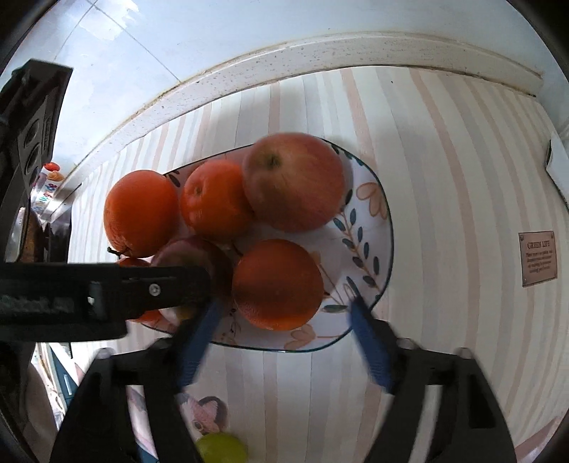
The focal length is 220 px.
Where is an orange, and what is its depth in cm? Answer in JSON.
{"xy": [277, 285], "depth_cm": 11.5}
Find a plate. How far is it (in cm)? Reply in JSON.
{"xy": [370, 228], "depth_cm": 13.7}
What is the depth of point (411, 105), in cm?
15.8
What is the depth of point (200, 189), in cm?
14.2
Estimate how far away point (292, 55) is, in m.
0.18
